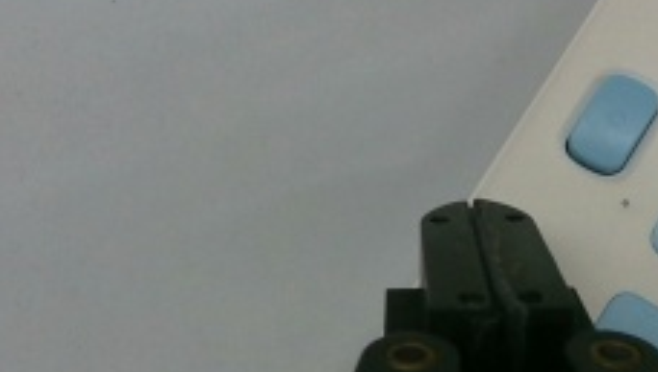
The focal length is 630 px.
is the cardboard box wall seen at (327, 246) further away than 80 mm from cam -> The camera can't see the cardboard box wall from here.
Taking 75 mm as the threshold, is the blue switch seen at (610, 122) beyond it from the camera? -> yep
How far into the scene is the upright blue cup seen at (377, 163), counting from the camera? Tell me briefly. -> This photo doesn't show any upright blue cup.
